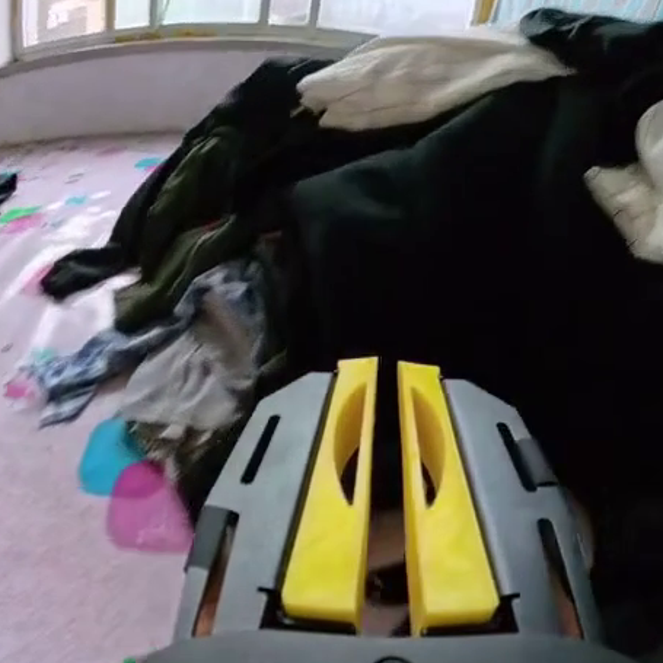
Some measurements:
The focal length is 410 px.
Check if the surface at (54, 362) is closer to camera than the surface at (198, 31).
yes

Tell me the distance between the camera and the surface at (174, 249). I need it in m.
0.573

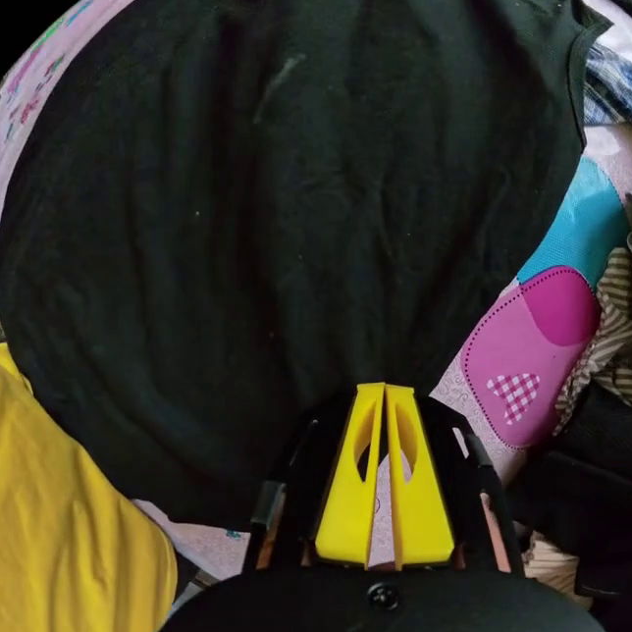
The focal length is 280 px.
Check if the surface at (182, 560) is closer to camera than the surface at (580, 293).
no

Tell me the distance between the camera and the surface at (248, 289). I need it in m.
0.224

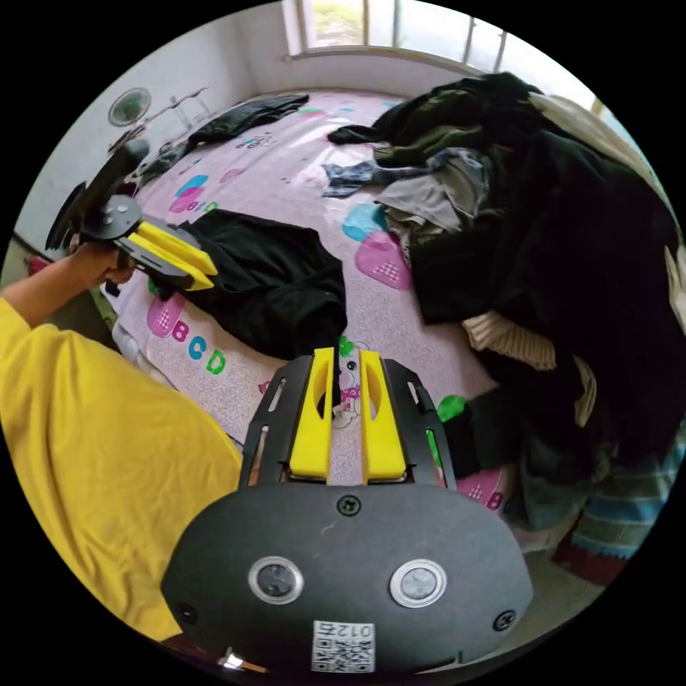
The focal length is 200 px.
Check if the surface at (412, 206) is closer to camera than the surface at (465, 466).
no

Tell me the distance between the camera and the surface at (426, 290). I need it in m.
0.392

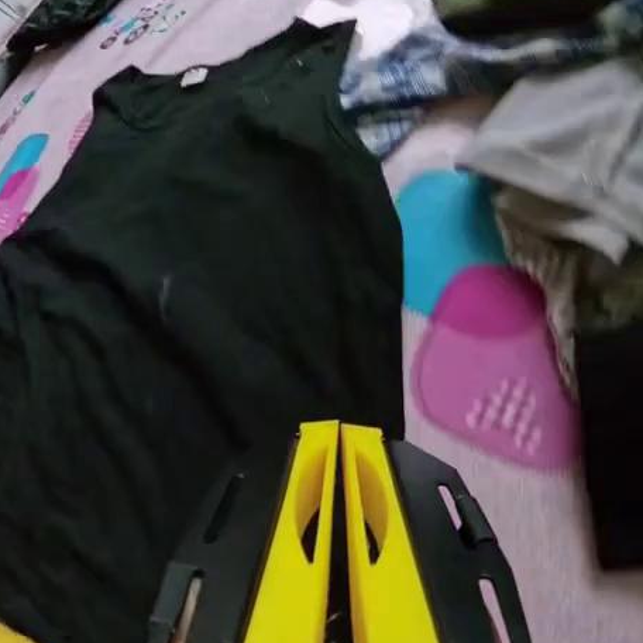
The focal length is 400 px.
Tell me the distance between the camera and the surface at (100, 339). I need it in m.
0.406

